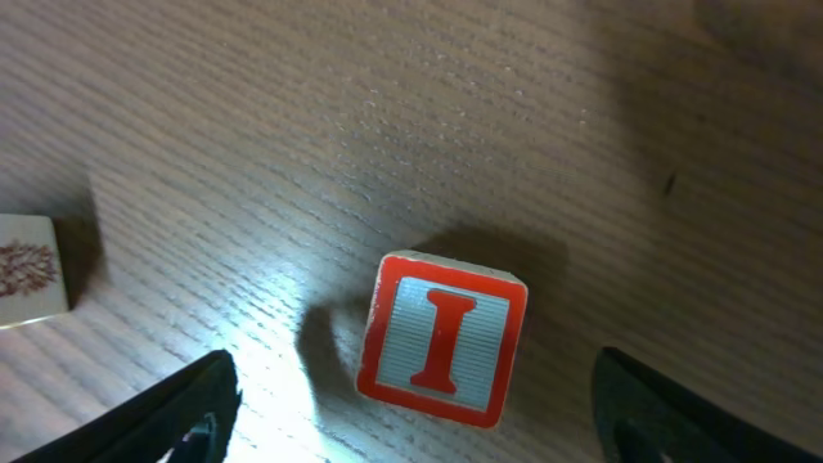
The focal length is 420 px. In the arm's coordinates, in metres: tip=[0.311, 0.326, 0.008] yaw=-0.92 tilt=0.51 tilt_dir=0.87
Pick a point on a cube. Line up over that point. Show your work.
Cube: at (446, 313)
Going straight down, the gripper lands at: (406, 382)
Gap right in the image: about 0.010 m
Gap up in the image: about 0.018 m
Image right, in the arm's axes = (cos(yaw), sin(yaw)) = (cos(-0.92), sin(-0.92)) = (0.606, -0.796)
Image up, in the arm's axes = (-sin(yaw), cos(yaw)) = (0.796, 0.606)
Move = gap right * image right + gap up * image up = 0.010 * (0.606, -0.796) + 0.018 * (0.796, 0.606) = (0.020, 0.003) m
Target = tip + move = (0.311, 0.326) + (0.020, 0.003) = (0.331, 0.329) m
Distance to move = sqrt(0.020^2 + 0.003^2) = 0.02022 m
Lined up before the move (within 0.02 m)? 0.02022 >= 0.02, so no
